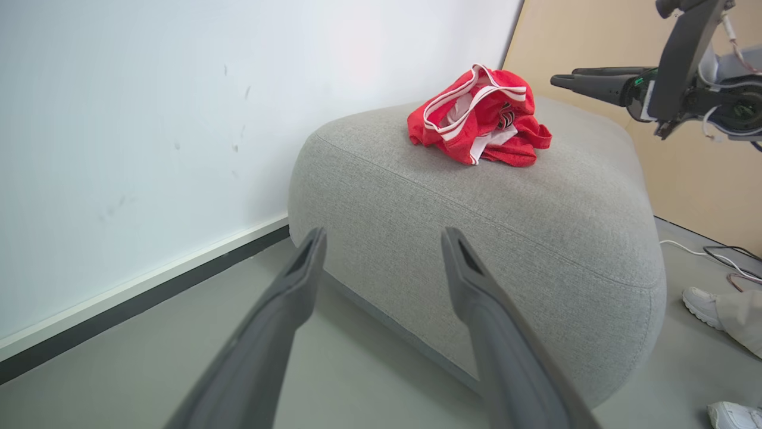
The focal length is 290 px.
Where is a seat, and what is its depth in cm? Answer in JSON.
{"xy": [506, 239], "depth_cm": 33.0}
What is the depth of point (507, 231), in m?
0.332
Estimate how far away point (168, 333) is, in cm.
45.9
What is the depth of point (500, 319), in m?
0.076
